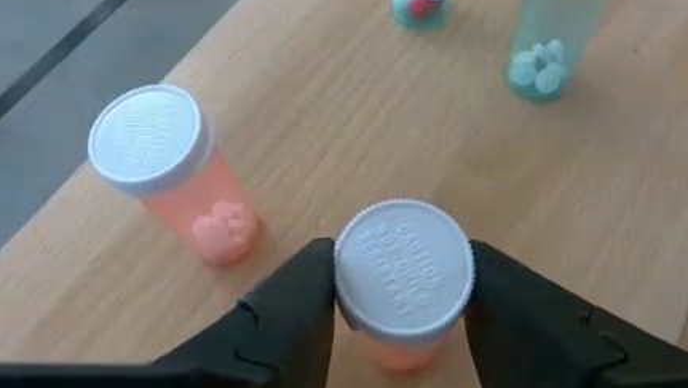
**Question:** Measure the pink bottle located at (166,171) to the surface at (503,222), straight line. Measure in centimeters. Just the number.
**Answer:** 10.0

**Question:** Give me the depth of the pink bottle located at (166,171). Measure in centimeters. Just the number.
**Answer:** 11.2

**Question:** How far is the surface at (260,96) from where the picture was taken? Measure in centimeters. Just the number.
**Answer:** 19.3

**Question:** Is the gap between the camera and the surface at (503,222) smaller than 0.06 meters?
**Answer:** no

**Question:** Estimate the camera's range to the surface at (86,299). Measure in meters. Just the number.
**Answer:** 0.163

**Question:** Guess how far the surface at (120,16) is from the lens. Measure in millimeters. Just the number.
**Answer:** 1659

